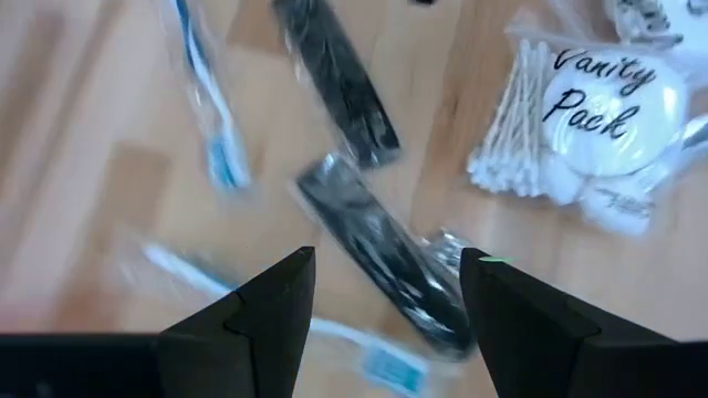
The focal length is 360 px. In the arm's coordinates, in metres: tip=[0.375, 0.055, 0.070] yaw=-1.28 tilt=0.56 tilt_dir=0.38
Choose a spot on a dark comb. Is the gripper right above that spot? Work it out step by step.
Dark comb: pixel (382, 249)
Going straight down, the gripper lands at: (382, 267)
Offset right in the image ~ 0.000 m
Offset up in the image ~ 0.009 m
Image right, in the arm's axes = (cos(yaw), sin(yaw)) = (cos(-1.28), sin(-1.28)) = (0.287, -0.958)
Image up, in the arm's axes = (-sin(yaw), cos(yaw)) = (0.958, 0.287)
Move = offset right * image right + offset up * image up = 0.000 * (0.287, -0.958) + 0.009 * (0.958, 0.287) = (0.009, 0.003) m
Goal = tip + move = (0.375, 0.055) + (0.009, 0.003) = (0.384, 0.058) m
Length of the move = sqrt(0.009**2 + 0.003**2) = 0.009 m
Lined up (within 0.02 m)? 0.009 < 0.02, so yes
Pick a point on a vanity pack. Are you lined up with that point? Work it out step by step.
Vanity pack: pixel (603, 116)
Going straight down, the gripper lands at: (382, 267)
Offset right in the image ~ 0.102 m
Offset up in the image ~ 0.069 m
Image right, in the arm's axes = (cos(yaw), sin(yaw)) = (cos(-1.28), sin(-1.28)) = (0.287, -0.958)
Image up, in the arm's axes = (-sin(yaw), cos(yaw)) = (0.958, 0.287)
Move = offset right * image right + offset up * image up = 0.102 * (0.287, -0.958) + 0.069 * (0.958, 0.287) = (0.095, -0.078) m
Goal = tip + move = (0.375, 0.055) + (0.095, -0.078) = (0.470, -0.023) m
Length of the move = sqrt(0.095**2 + (-0.078)**2) = 0.123 m
Lined up (within 0.02 m)? 0.123 >= 0.02, so no
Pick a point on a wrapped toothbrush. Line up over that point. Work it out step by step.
Wrapped toothbrush: pixel (211, 106)
Going straight down, the gripper lands at: (382, 267)
Offset right in the image ~ -0.100 m
Offset up in the image ~ 0.092 m
Image right, in the arm's axes = (cos(yaw), sin(yaw)) = (cos(-1.28), sin(-1.28)) = (0.287, -0.958)
Image up, in the arm's axes = (-sin(yaw), cos(yaw)) = (0.958, 0.287)
Move = offset right * image right + offset up * image up = -0.100 * (0.287, -0.958) + 0.092 * (0.958, 0.287) = (0.059, 0.122) m
Goal = tip + move = (0.375, 0.055) + (0.059, 0.122) = (0.434, 0.177) m
Length of the move = sqrt(0.059**2 + 0.122**2) = 0.136 m
Lined up to begin with (within 0.02 m)? 0.136 >= 0.02, so no
